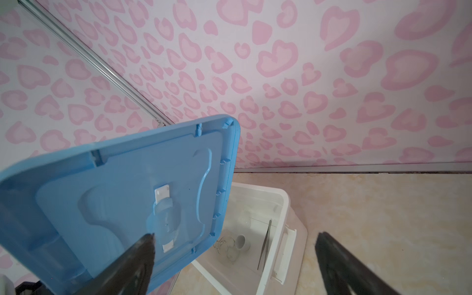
The white handle sideways from the fingers: how far, in centimetres?
Maybe 11 cm to the right.

Work out how much the end effector should move sideways and vertically to point at the large white bin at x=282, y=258. Use centimetres.
Adjust 10 cm to the right and 24 cm down.

How far sideways must you move the gripper to be aligned with the blue lid, in centimetres?
15 cm to the left to line up with the blue lid.

How far in the gripper's pointing direction does the large white bin lie beyond the fingertips, in centimetres?
Roughly 14 cm.

What advance is still needed to bring the fingertips level with the blue lid, in centimetres?
Roughly 6 cm.

